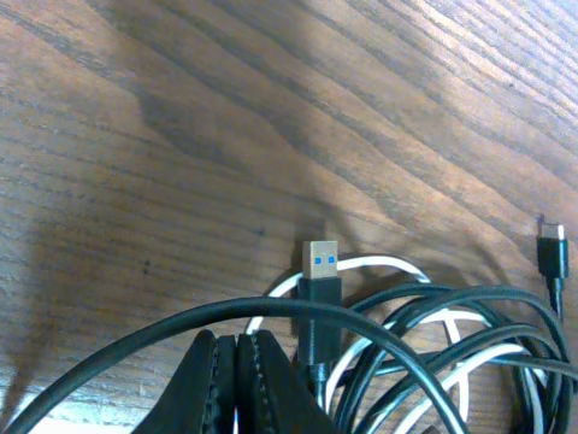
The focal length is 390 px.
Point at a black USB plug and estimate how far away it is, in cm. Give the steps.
Location: (550, 241)
Opposite edges: (551, 224), (555, 311)
Apparent size = √((555 − 551)² + (311 − 224)²) = 87 px
Physical size ≈ 4.2 cm
Depth = focal length × physical size ÷ apparent size = 390 × 4.2 ÷ 87 = 18.8 cm
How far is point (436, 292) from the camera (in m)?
0.15
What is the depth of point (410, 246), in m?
0.15
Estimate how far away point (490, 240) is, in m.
0.17
